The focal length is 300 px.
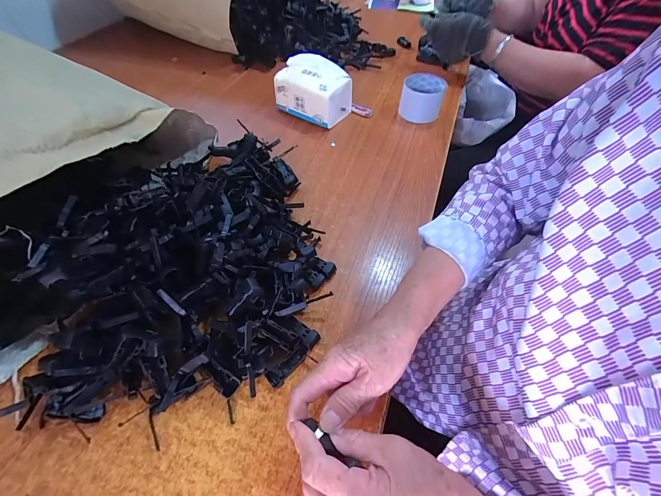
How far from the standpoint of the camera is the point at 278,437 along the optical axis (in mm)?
294

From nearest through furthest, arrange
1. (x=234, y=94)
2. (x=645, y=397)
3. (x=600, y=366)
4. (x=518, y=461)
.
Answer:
(x=645, y=397), (x=600, y=366), (x=518, y=461), (x=234, y=94)

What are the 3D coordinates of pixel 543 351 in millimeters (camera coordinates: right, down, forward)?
(157, 76, 221)

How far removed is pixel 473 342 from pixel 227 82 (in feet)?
2.38

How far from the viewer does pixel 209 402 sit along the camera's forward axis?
1.020ft

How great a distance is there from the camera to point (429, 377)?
384 mm

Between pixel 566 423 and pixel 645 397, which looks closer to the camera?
pixel 645 397

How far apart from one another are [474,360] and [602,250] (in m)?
0.16

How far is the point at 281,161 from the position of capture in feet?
1.56

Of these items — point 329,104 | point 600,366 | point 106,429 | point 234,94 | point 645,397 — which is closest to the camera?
point 645,397

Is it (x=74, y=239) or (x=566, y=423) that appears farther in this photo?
(x=74, y=239)

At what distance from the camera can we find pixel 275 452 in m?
0.29

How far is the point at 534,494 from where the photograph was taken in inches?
9.94

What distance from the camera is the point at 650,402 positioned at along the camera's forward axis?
16.6cm

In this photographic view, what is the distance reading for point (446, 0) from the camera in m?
0.66

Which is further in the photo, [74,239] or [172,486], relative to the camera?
[74,239]

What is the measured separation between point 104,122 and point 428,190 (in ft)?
1.50

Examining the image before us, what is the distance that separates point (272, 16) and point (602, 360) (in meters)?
0.91

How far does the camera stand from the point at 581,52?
0.57m

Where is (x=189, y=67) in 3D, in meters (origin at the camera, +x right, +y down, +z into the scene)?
(-0.352, -0.451, 0.746)

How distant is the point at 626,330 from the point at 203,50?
0.96m

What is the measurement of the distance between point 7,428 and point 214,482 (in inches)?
8.43

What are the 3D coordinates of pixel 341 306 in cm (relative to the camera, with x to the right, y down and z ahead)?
(1.4, 7.4, 37.9)
